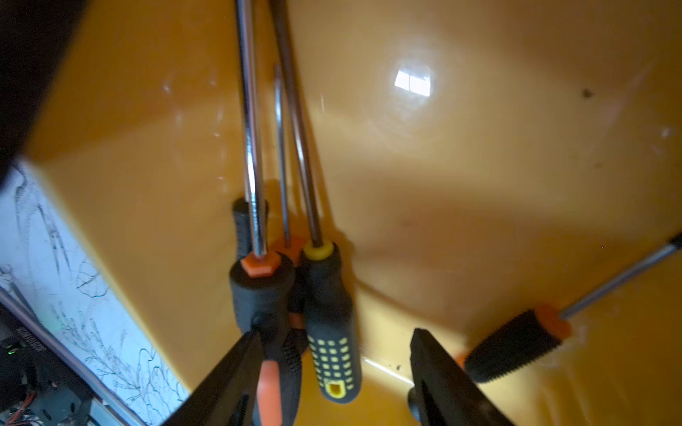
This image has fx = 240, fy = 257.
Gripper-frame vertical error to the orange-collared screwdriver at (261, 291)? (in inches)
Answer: Up by 0.8 inches
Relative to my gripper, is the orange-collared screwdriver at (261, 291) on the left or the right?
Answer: Left
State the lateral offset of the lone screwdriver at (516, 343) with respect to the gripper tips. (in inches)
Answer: Right by 2.9 inches
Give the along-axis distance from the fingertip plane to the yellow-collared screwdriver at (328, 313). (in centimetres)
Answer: 1.4 centimetres
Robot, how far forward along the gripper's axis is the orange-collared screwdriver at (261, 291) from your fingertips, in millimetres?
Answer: 5 millimetres
